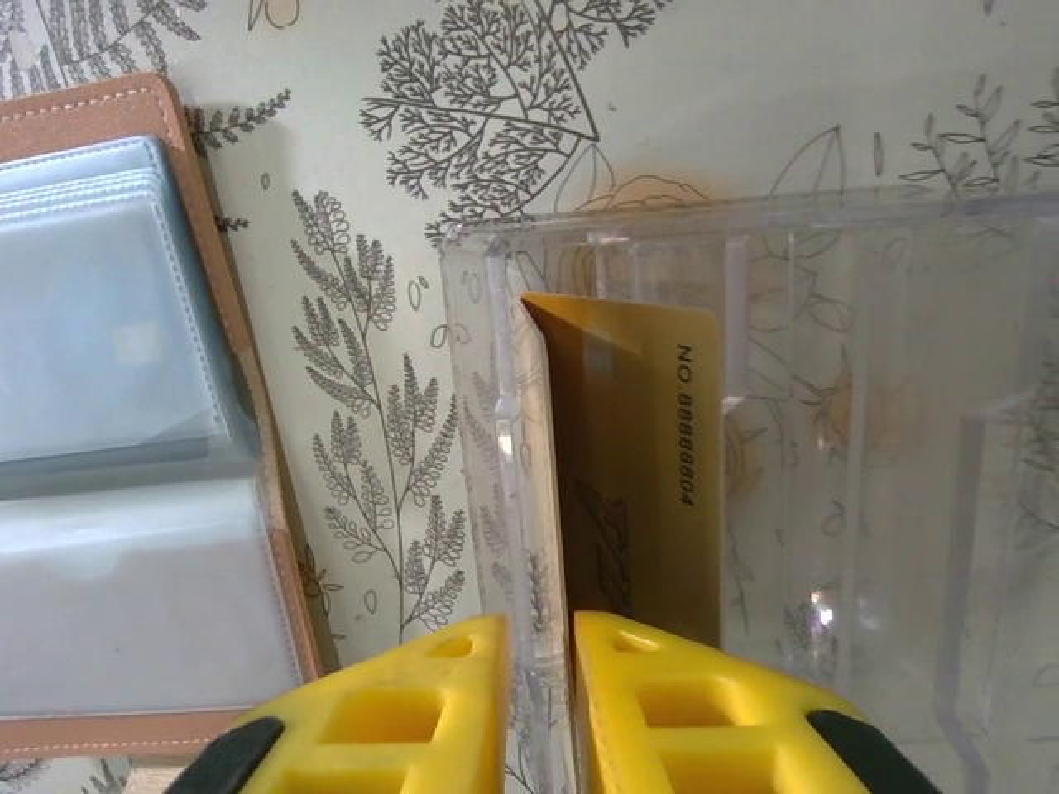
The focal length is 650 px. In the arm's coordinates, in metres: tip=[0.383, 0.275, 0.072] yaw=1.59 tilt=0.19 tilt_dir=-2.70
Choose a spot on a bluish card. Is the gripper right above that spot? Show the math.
Bluish card: pixel (124, 323)
Spot straight below the gripper: (557, 486)
Offset right in the image ≈ -0.089 m
Offset up in the image ≈ 0.040 m
Image right, in the arm's axes = (cos(yaw), sin(yaw)) = (cos(1.59), sin(1.59)) = (-0.019, 1.000)
Image up, in the arm's axes = (-sin(yaw), cos(yaw)) = (-1.000, -0.019)
Move = offset right × image right + offset up × image up = -0.089 × (-0.019, 1.000) + 0.040 × (-1.000, -0.019) = (-0.038, -0.090) m
Goal = tip + move = (0.383, 0.275) + (-0.038, -0.090) = (0.345, 0.185) m
Distance to move = √((-0.038)² + (-0.090)²) = 0.098 m
Lined up (within 0.02 m)? 0.098 ≥ 0.02, so no
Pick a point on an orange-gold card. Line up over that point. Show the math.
Orange-gold card: pixel (637, 463)
Spot straight below the gripper: (557, 486)
Offset right in the image ≈ 0.014 m
Offset up in the image ≈ 0.022 m
Image right, in the arm's axes = (cos(yaw), sin(yaw)) = (cos(1.59), sin(1.59)) = (-0.019, 1.000)
Image up, in the arm's axes = (-sin(yaw), cos(yaw)) = (-1.000, -0.019)
Move = offset right × image right + offset up × image up = 0.014 × (-0.019, 1.000) + 0.022 × (-1.000, -0.019) = (-0.022, 0.014) m
Goal = tip + move = (0.383, 0.275) + (-0.022, 0.014) = (0.361, 0.289) m
Distance to move = √((-0.022)² + 0.014²) = 0.026 m
Already lined up (within 0.02 m)? 0.026 ≥ 0.02, so no
